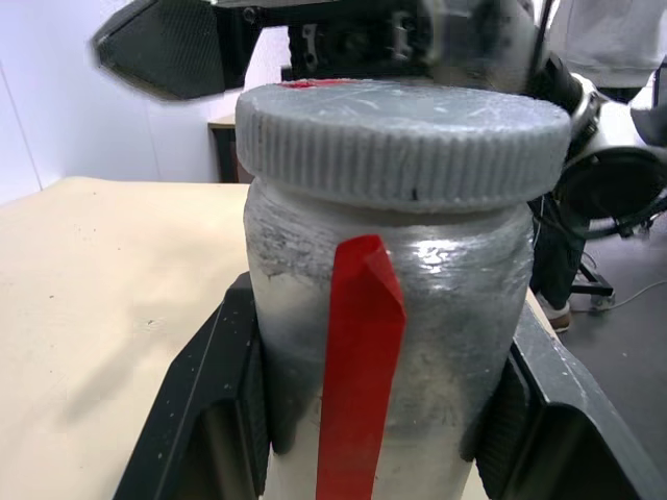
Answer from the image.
Q1. camera to point column 326, row 422 distance pls
[cm] Roughly is fine. Tell me briefly.
A1. About 6 cm.

Q2. camera to point column 227, row 349 distance pls
[cm] Roughly is fine. Tell me briefly.
A2. About 6 cm.

Q3. camera to point column 397, row 86 distance pls
[cm] Roughly is fine. Tell me briefly.
A3. About 7 cm.

Q4. camera to point column 27, row 128 distance pls
[cm] Roughly is fine. Tell me briefly.
A4. About 68 cm.

